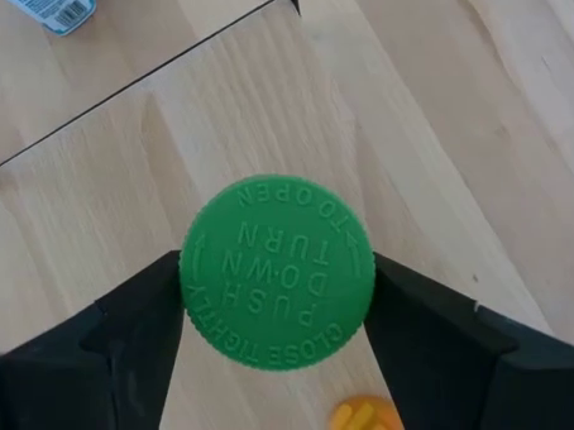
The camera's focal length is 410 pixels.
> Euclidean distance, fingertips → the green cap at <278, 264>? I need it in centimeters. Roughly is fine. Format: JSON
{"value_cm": 2}
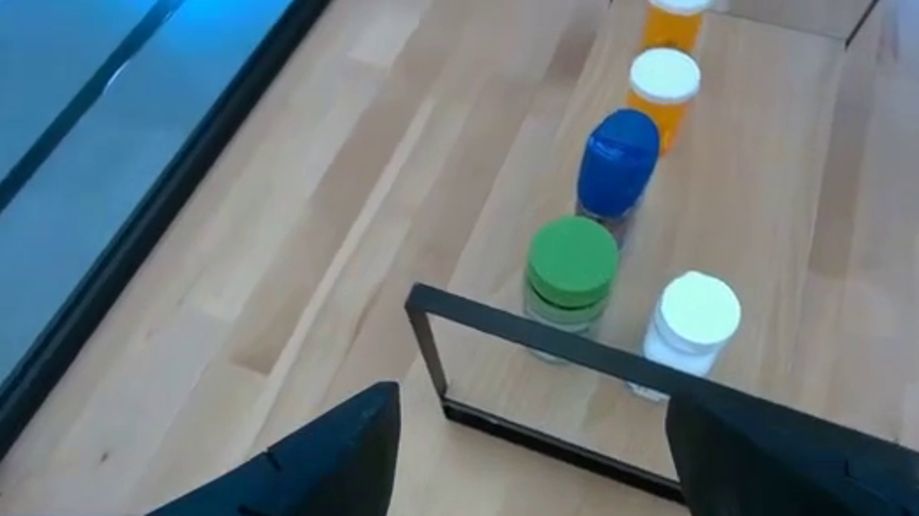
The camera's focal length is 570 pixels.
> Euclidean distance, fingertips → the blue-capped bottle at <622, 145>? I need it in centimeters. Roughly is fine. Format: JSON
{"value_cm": 25}
